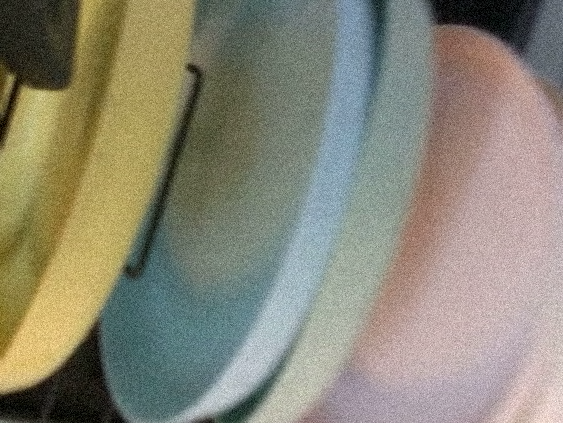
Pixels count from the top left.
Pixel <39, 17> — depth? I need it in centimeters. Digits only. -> 8.9
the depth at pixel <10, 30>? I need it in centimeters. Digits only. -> 9.2
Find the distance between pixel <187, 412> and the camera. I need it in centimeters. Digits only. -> 22.2
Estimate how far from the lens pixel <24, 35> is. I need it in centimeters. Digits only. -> 9.3
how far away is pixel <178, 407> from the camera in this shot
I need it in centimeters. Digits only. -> 22.4
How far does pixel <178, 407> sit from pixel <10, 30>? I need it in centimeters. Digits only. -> 15.7
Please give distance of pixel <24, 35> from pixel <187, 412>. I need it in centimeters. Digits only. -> 15.4
